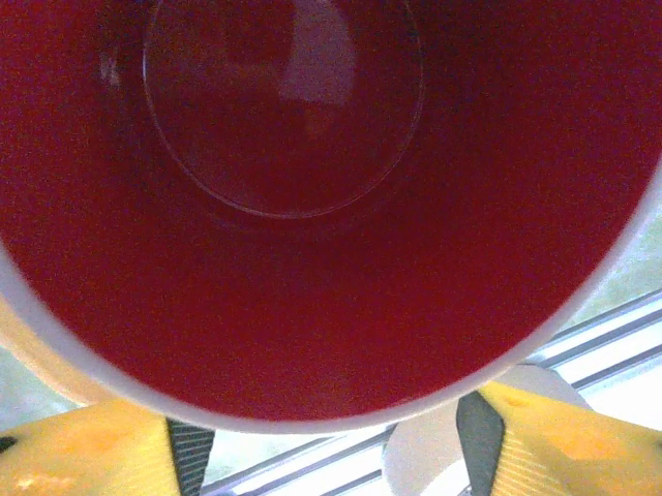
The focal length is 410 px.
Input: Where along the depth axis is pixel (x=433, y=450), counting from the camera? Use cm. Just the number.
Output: 18.1
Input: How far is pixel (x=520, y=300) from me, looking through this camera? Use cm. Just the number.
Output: 6.8
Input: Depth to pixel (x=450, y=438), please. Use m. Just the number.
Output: 0.178
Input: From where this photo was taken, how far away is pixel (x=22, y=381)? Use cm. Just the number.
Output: 14.7
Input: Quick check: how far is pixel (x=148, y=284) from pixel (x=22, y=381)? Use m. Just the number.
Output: 0.120
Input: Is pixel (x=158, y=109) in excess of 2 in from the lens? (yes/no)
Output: Yes.
